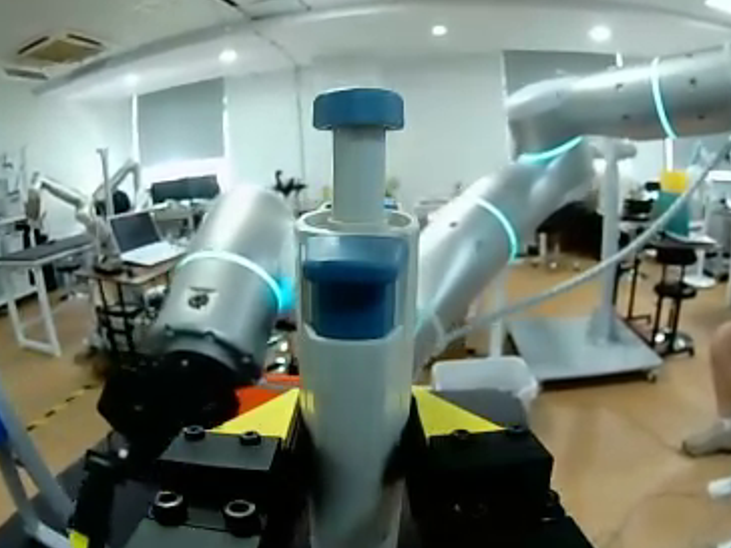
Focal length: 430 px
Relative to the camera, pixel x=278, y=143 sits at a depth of 5296 mm.
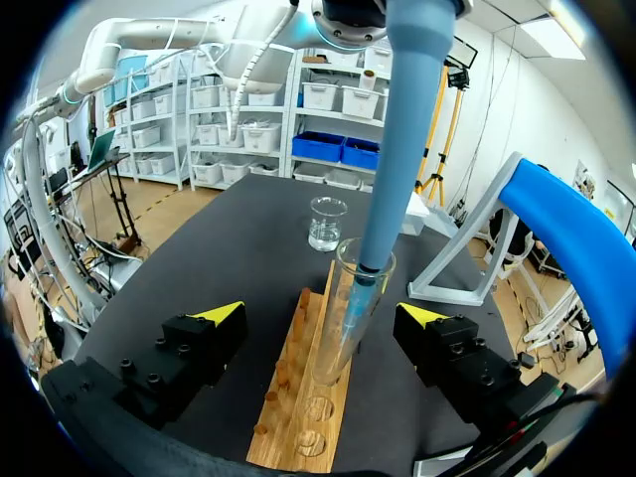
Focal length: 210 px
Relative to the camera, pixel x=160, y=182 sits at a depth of 2265 mm.
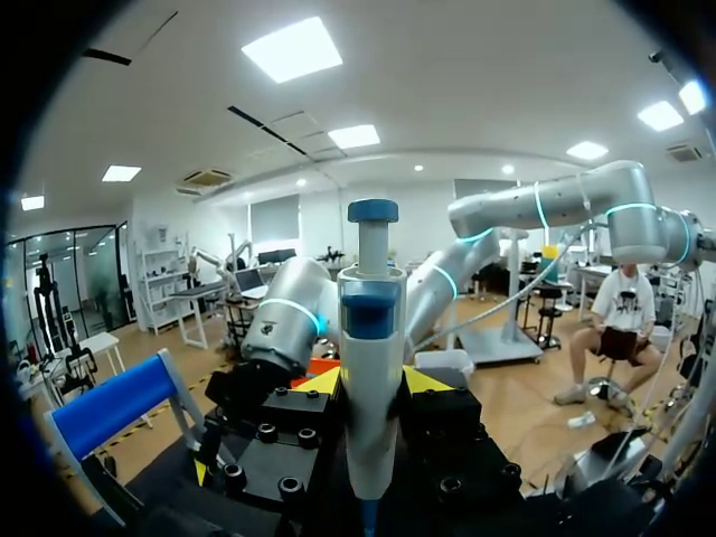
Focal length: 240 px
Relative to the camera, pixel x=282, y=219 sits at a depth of 5668 mm.
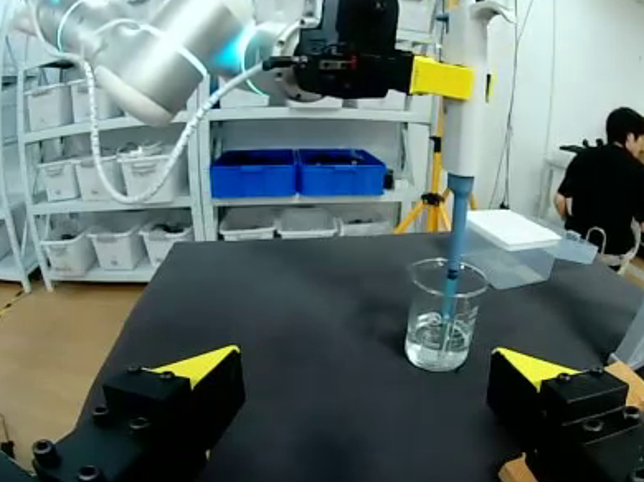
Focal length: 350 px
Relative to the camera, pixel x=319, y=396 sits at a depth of 254 mm.
